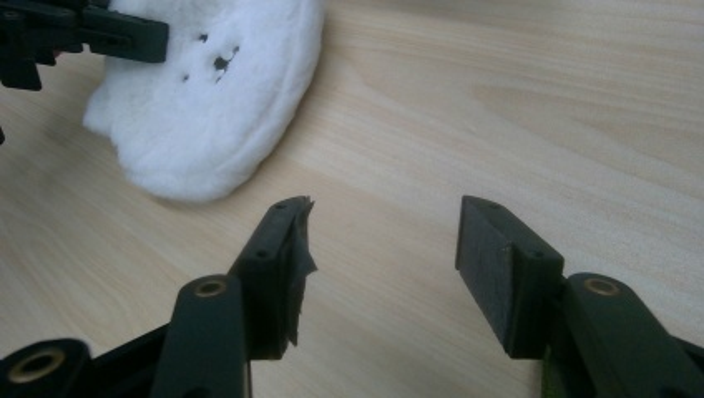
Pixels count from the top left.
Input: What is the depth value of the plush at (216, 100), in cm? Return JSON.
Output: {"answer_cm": 19.6}
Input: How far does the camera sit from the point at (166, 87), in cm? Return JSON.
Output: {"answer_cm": 21.3}
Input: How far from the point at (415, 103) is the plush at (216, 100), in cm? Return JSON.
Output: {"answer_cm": 10.7}
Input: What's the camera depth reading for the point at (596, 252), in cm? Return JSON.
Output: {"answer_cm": 13.4}
